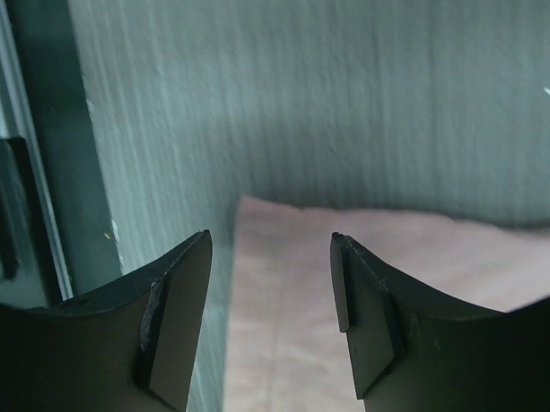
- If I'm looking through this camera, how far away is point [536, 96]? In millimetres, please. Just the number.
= 161
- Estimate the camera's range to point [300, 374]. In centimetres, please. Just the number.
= 19.0
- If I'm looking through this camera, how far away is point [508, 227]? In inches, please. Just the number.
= 6.8
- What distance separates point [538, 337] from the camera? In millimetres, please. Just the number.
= 39
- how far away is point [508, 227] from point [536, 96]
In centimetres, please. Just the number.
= 6.4
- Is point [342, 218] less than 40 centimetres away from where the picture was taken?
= yes
